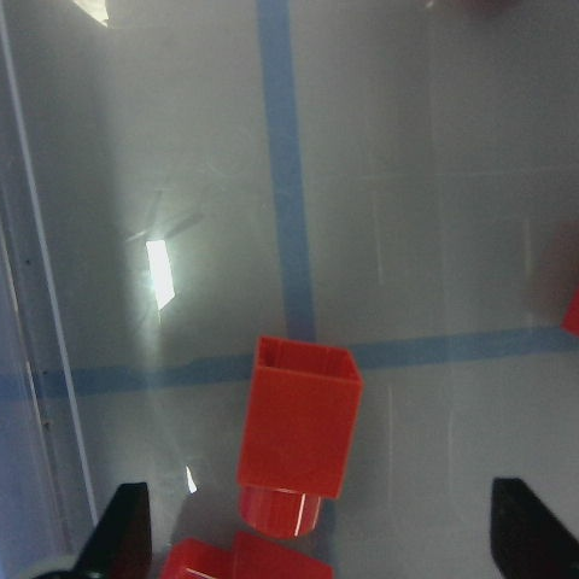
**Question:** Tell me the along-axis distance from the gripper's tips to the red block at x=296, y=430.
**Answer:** 0.6 centimetres

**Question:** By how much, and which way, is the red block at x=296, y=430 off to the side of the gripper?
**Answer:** left 0.6 centimetres

